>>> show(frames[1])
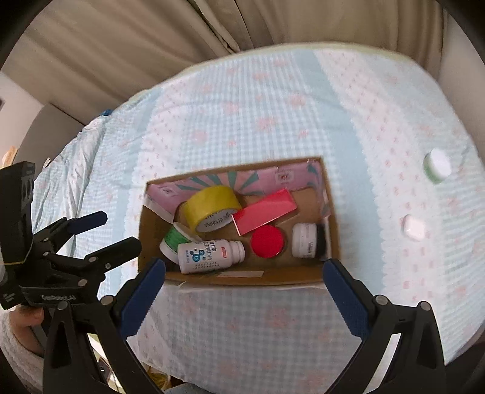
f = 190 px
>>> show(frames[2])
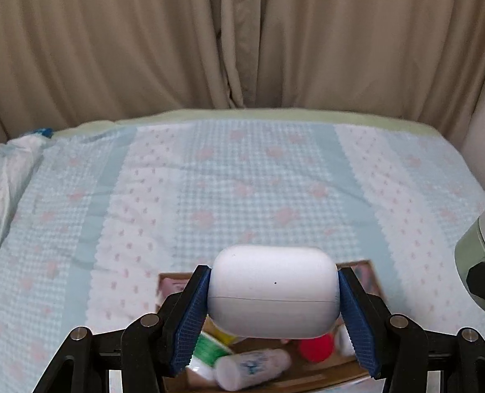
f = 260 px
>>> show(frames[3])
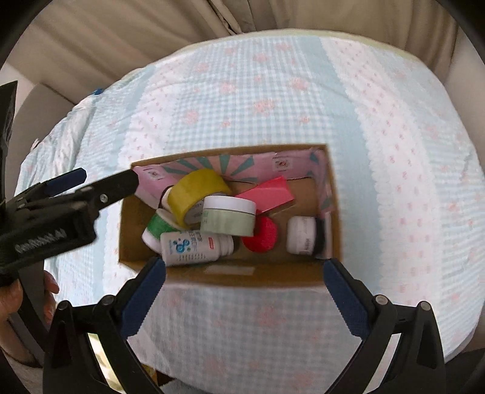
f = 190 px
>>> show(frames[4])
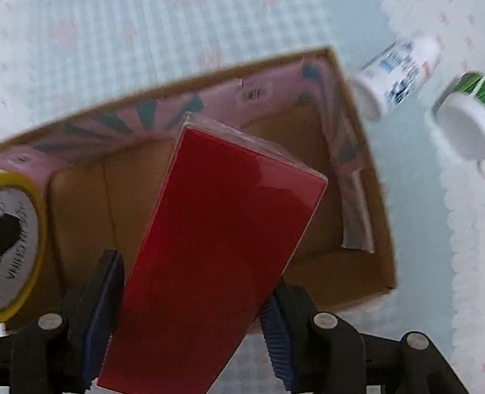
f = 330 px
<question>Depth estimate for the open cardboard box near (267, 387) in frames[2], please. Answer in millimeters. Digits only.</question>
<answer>248</answer>
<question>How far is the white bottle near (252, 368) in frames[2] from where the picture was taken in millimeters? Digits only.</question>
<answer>258</answer>
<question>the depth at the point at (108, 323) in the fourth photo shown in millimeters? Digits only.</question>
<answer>89</answer>
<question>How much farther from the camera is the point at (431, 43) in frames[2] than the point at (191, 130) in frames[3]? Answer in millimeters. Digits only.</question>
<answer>185</answer>
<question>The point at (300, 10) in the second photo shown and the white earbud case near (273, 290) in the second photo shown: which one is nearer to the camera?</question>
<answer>white earbud case near (273, 290) in the second photo shown</answer>
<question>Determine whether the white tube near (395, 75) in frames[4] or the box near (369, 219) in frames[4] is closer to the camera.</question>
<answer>box</answer>
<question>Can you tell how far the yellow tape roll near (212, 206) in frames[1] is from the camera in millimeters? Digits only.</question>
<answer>275</answer>
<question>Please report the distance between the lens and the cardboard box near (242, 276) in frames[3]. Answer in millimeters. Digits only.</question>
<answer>213</answer>
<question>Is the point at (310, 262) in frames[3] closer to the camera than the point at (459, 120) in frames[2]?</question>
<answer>yes</answer>
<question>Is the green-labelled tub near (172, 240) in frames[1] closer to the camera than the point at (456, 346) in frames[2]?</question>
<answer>no</answer>
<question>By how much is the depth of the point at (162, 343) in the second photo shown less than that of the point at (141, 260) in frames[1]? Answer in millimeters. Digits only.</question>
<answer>213</answer>
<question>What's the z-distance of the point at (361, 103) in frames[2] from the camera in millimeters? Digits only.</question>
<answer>769</answer>
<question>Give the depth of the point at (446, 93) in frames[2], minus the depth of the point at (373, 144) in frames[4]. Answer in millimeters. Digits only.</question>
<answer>431</answer>
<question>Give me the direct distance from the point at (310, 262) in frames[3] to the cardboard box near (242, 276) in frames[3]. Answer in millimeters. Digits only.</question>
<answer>106</answer>
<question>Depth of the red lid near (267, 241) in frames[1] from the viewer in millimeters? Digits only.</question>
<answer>282</answer>
